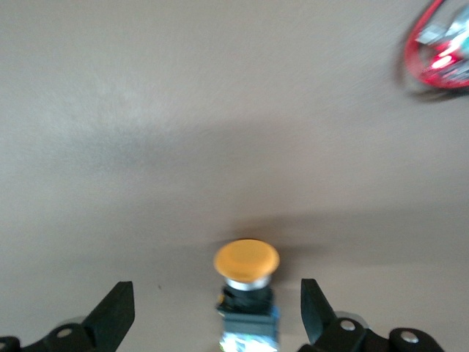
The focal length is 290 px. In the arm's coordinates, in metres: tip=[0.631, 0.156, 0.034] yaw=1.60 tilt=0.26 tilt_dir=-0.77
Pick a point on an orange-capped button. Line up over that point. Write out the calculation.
Orange-capped button: at (248, 262)
Where the gripper would land: (223, 275)
Error right in the picture ≈ 0.014 m
Error up in the picture ≈ 0.008 m
Picture right, in the arm's axes = (cos(yaw), sin(yaw)) = (cos(1.60), sin(1.60)) = (-0.029, 1.000)
Picture up, in the arm's axes = (-sin(yaw), cos(yaw)) = (-1.000, -0.029)
Move = error right × picture right + error up × picture up = 0.014 × (-0.029, 1.000) + 0.008 × (-1.000, -0.029) = (-0.008, 0.014) m
New position = tip + move = (0.631, 0.156) + (-0.008, 0.014) = (0.623, 0.170) m
Distance to move = √((-0.008)² + 0.014²) = 0.016 m
Lined up already (within 0.02 m)? 0.016 < 0.02, so yes
